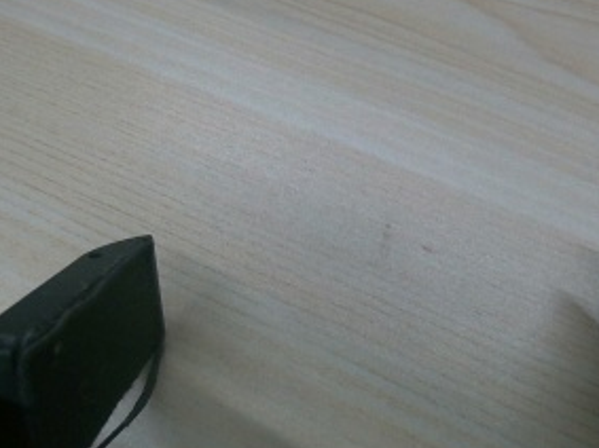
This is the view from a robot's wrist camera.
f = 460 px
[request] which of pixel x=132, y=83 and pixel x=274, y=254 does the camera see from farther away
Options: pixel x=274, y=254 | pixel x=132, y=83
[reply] pixel x=132, y=83
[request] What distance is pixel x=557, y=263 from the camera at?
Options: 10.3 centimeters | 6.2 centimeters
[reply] 10.3 centimeters
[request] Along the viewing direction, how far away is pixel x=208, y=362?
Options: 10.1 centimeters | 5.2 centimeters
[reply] 10.1 centimeters
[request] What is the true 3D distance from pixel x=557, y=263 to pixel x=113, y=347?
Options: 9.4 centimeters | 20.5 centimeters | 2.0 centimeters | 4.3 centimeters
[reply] 9.4 centimeters
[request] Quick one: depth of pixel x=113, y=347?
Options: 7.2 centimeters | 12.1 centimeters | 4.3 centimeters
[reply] 7.2 centimeters
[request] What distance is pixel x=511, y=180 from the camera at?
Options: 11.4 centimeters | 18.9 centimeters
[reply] 11.4 centimeters
